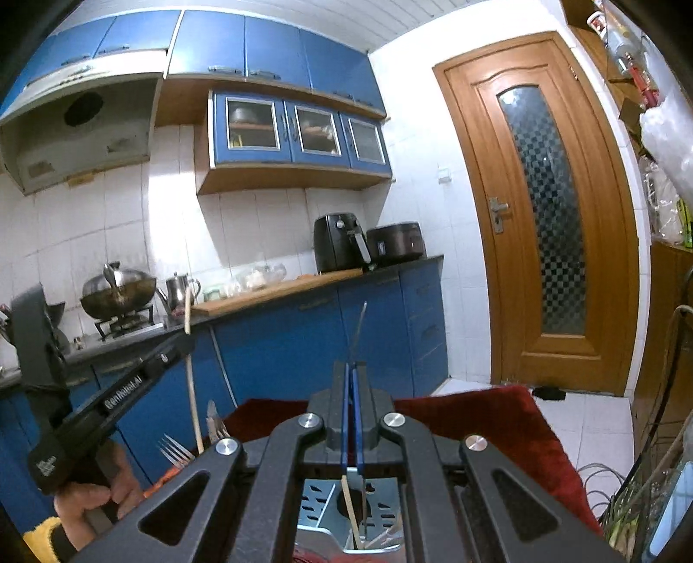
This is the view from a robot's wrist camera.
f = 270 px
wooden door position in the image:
column 542, row 217
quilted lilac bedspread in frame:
NO
